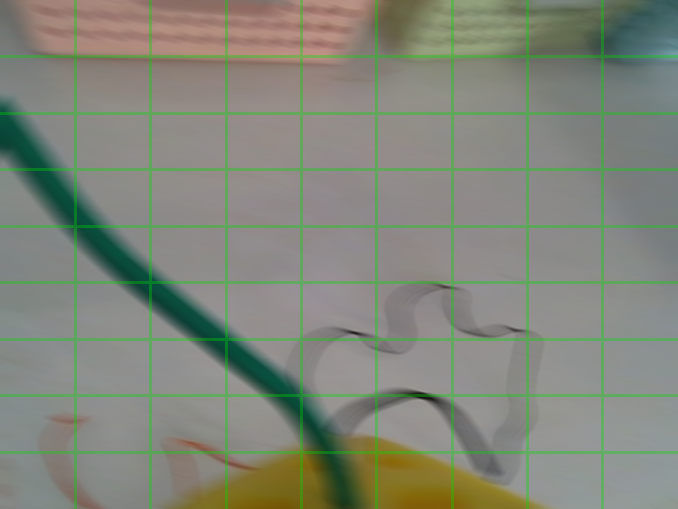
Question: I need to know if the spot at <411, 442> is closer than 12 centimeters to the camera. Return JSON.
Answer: {"value": false}

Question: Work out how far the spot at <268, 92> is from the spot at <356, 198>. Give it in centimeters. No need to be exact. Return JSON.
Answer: {"value_cm": 9}

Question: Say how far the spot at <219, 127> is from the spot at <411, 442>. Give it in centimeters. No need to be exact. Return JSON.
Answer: {"value_cm": 22}

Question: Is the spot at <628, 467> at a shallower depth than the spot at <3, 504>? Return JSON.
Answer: {"value": false}

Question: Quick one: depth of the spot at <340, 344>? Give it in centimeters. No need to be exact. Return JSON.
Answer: {"value_cm": 30}

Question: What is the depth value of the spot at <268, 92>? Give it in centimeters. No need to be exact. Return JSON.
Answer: {"value_cm": 35}

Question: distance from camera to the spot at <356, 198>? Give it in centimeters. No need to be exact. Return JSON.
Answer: {"value_cm": 34}

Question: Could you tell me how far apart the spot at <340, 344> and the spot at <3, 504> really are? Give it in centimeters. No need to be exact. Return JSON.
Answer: {"value_cm": 18}

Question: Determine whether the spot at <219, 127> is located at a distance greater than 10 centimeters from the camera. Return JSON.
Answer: {"value": true}

